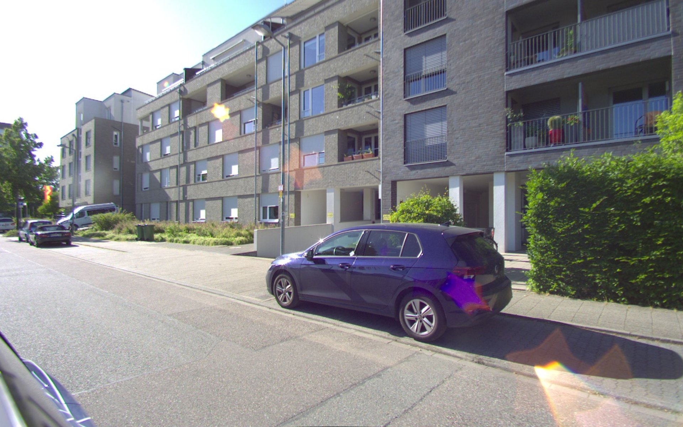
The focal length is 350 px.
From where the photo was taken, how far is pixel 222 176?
87.4 ft

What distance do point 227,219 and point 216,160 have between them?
4.58 meters

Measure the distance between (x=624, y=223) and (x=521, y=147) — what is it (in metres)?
7.41

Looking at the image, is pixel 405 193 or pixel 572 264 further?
pixel 405 193

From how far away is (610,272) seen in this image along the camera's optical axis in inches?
247

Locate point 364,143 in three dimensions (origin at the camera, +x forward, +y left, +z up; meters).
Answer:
(20.64, -1.62, 3.89)

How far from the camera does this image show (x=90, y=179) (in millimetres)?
41657

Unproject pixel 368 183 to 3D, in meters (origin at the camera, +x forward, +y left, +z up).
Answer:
(17.56, -1.60, 1.38)

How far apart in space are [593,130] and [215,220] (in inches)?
928

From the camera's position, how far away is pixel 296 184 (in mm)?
21076

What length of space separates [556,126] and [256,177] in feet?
56.5

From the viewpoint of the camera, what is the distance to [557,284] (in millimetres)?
6868

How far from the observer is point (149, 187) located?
35.4 metres

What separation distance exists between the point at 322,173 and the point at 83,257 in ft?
39.1

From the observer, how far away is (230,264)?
12235 mm

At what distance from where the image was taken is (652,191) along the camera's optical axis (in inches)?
232

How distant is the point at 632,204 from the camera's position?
19.9 ft

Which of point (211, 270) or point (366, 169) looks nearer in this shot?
point (211, 270)

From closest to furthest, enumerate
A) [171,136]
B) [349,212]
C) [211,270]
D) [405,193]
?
[211,270], [405,193], [349,212], [171,136]

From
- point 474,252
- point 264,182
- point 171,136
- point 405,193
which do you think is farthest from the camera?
point 171,136

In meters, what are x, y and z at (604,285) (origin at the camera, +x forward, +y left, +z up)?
(6.46, -4.89, -1.31)

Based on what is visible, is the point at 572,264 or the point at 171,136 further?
the point at 171,136

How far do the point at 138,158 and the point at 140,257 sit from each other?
87.4 ft
